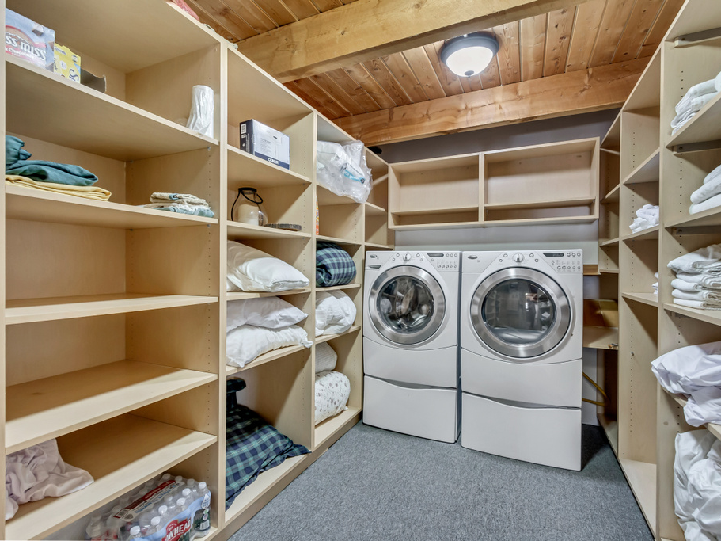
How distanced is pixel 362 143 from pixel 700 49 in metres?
1.68

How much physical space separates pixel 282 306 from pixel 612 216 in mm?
2444

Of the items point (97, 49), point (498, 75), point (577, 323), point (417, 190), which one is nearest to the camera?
point (97, 49)

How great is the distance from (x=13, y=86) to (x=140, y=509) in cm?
141

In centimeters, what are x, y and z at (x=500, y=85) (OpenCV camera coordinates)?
(104, -138, 268)

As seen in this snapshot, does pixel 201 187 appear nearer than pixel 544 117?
Yes

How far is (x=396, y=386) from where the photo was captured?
2467mm

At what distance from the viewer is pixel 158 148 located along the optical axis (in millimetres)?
1408

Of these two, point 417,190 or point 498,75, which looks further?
point 417,190

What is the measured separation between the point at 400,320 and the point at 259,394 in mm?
1070

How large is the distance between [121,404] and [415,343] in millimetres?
1706

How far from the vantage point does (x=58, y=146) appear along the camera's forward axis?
1.31m

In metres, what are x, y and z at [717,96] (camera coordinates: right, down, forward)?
(1.03, -0.50, 1.05)

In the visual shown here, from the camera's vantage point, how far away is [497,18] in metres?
1.59

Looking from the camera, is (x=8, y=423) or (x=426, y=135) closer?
(x=8, y=423)

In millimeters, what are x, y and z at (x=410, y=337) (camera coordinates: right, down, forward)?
(331, 451, 2397)

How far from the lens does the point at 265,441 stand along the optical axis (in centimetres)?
193

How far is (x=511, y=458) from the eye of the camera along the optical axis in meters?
2.17

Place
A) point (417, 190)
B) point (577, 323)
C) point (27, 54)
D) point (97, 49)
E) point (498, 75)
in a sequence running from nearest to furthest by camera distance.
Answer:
point (27, 54) < point (97, 49) < point (577, 323) < point (498, 75) < point (417, 190)

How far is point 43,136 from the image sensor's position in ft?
4.06

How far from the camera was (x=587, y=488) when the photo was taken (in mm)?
1895

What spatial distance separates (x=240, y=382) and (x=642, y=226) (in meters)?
2.31

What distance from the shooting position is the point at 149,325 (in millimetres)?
1542
